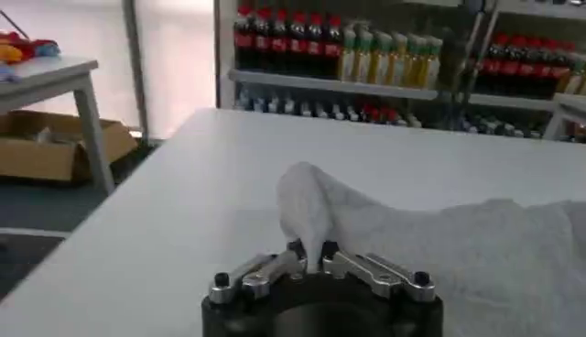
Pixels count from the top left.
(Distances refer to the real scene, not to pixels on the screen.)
Q: How far off is the spot at pixel (172, 38) from the spot at pixel (222, 156)?
A: ~5.4 feet
Q: From where the camera sits, does the spot at pixel (96, 186) lie nearer than the spot at pixel (222, 156)? Return a boolean.
A: false
Q: Need depth of the spot at pixel (289, 37) from the camera.
A: ~3.9 feet
